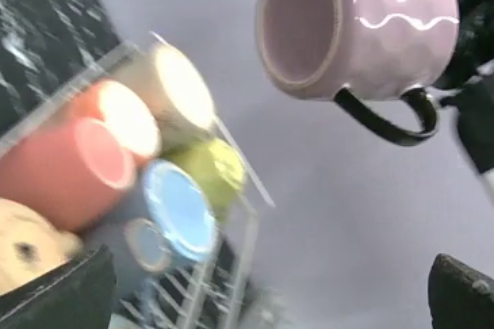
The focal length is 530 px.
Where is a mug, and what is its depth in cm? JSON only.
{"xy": [357, 23], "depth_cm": 27.1}
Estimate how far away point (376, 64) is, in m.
0.285
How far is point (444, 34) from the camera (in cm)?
30.1
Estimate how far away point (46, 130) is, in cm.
39.0
